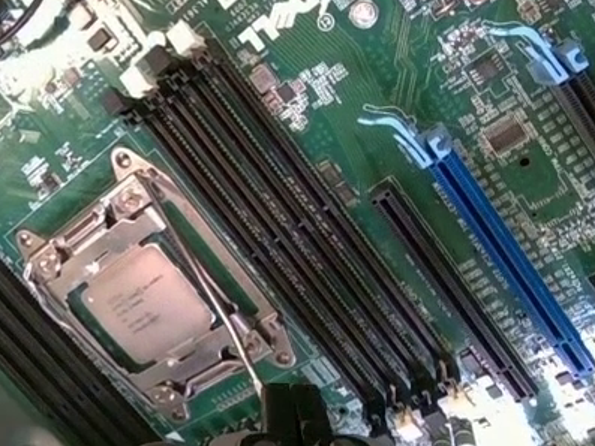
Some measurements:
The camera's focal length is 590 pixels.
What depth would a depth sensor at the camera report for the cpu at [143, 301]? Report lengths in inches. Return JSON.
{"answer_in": 8.5}
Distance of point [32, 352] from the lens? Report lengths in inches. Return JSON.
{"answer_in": 9.4}
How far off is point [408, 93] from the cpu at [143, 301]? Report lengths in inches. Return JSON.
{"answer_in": 4.7}
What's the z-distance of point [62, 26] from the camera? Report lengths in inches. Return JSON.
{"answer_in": 7.6}
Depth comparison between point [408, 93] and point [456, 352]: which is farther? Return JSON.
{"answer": "point [456, 352]"}
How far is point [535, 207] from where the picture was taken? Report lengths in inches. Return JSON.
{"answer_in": 7.6}
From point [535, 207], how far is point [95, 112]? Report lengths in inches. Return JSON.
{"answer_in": 5.9}
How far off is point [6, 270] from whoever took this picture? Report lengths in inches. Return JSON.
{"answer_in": 9.0}
